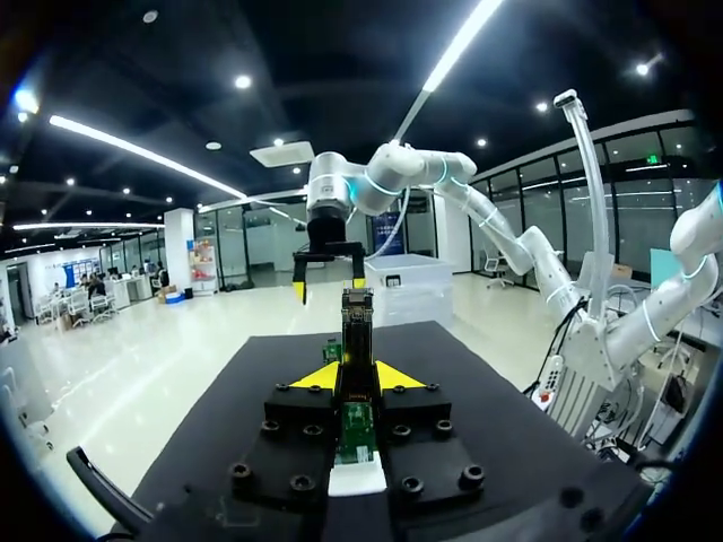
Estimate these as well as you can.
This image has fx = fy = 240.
Taking the point at (384, 70) as the reference, the point at (392, 263) is farther away by 1.15 m.
The segment joining the point at (418, 115) and the point at (400, 154) has a length of 3.01 m.
Measured in 3D, the distance from the point at (295, 379) to the point at (392, 263) is 2.45 m.
A string stretched from the point at (311, 219) to the point at (423, 80) would measure 2.58 m.
